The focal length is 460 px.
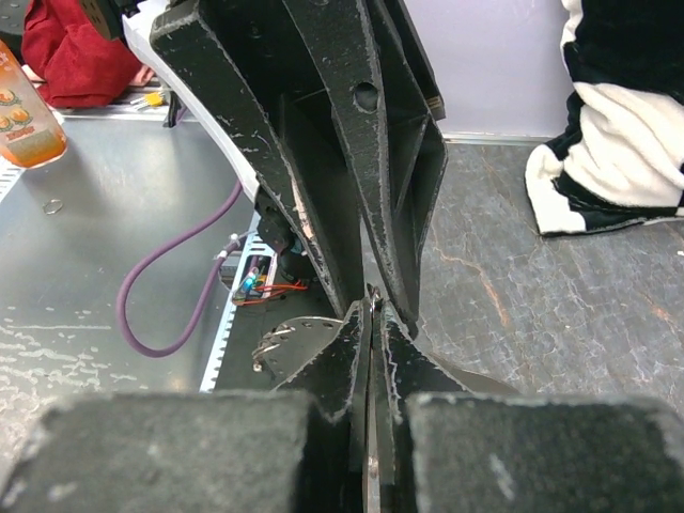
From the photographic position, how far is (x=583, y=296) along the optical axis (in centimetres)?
48.2

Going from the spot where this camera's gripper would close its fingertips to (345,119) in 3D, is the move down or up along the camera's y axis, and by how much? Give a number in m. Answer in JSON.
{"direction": "up", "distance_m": 0.061}

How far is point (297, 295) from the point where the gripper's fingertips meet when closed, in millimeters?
360

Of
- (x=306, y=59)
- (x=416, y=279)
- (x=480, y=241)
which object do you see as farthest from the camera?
(x=480, y=241)

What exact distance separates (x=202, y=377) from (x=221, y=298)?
91mm

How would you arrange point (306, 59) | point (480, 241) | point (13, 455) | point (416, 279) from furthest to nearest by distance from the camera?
point (480, 241)
point (13, 455)
point (416, 279)
point (306, 59)

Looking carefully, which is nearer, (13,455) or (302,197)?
(302,197)

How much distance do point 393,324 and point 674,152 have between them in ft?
1.616

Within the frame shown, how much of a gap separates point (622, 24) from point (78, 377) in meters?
0.632

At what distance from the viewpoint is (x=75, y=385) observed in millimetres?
465

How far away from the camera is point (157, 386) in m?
0.458

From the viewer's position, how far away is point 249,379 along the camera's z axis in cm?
45.3

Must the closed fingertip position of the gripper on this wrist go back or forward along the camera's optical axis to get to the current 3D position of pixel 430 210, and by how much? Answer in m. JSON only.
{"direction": "forward", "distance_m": 0.039}

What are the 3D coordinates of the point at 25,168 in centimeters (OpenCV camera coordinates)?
(-43.2, -12.1, 66.4)

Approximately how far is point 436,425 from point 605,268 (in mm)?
553

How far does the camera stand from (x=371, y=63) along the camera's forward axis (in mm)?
137

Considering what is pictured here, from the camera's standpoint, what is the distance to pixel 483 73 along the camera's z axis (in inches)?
24.97

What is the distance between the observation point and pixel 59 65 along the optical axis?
29.20 inches

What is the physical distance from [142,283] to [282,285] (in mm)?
160

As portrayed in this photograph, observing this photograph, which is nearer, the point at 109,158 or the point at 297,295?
the point at 297,295

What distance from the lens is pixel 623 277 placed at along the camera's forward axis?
19.39 inches

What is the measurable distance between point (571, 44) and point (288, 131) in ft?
1.592

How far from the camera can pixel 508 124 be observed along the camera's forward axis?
670mm

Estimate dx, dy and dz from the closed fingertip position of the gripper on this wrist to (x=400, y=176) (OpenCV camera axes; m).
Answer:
(0.012, -0.047, 0.023)

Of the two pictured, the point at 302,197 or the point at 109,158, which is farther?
the point at 109,158

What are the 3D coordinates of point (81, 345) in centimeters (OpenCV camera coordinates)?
(-26.5, 9.1, 49.1)

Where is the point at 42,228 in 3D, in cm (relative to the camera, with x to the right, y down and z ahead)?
(-36.8, -3.5, 59.7)
